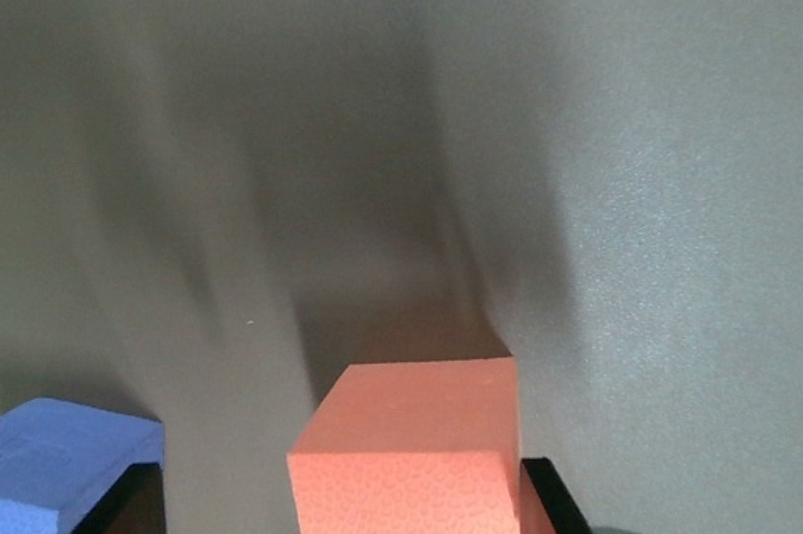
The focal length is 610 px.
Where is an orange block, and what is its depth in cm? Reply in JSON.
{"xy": [405, 459], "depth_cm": 15.2}
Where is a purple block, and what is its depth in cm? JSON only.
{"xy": [16, 483], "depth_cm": 18.9}
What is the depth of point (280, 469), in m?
0.23
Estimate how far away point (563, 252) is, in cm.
19.1
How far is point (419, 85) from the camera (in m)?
0.19
